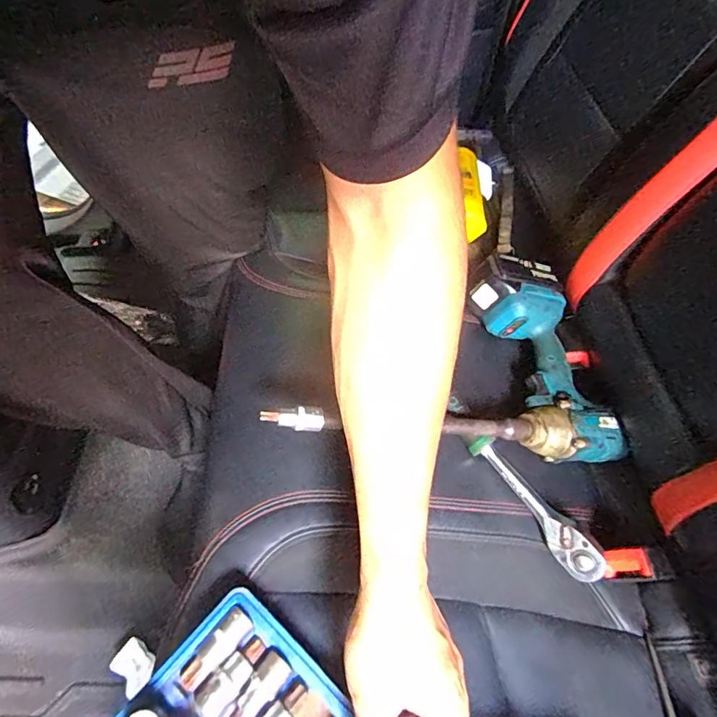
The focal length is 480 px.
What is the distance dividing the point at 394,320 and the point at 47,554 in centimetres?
61.1

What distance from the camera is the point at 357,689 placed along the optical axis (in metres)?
0.310

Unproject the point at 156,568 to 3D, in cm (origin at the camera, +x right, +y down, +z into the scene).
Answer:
(-26.1, 26.9, 62.7)

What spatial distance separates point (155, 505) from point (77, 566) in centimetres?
11.4

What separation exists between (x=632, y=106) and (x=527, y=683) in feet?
2.085

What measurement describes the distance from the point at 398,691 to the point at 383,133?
1.064 feet

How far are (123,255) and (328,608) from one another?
94.9cm

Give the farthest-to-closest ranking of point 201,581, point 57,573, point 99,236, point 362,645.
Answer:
1. point 99,236
2. point 57,573
3. point 201,581
4. point 362,645

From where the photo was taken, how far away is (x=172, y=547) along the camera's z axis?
0.633 meters

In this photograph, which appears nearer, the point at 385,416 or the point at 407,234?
the point at 407,234

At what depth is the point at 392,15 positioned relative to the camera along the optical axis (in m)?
0.172

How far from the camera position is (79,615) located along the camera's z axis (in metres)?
0.629

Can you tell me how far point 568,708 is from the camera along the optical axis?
42.7 cm

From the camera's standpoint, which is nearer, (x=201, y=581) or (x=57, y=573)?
(x=201, y=581)

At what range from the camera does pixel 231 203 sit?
1.744 ft

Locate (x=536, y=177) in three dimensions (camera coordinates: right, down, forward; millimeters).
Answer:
(276, -283, 736)

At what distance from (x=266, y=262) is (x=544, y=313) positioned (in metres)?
0.383

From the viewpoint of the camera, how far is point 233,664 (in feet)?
1.158

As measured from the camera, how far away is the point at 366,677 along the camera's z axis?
310 mm

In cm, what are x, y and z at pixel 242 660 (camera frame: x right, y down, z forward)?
(-8.4, 21.6, 35.5)

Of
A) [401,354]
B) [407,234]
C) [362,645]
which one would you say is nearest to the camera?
[407,234]

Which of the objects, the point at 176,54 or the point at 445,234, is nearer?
the point at 445,234

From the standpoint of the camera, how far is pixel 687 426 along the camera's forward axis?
0.488 metres
